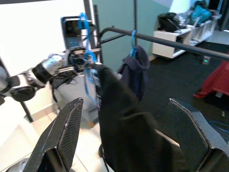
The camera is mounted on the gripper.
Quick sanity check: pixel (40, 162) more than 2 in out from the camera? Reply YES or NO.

YES.

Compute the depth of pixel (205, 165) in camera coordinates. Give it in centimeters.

Roughly 7.0 cm.

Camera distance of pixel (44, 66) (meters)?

I'd estimate 0.402 m.

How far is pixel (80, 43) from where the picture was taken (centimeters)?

I'd say 37.5 cm.

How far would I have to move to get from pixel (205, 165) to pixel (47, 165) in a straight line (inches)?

It comes to 2.9 in.

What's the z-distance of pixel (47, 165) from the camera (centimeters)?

It's roughly 6.6 cm from the lens.

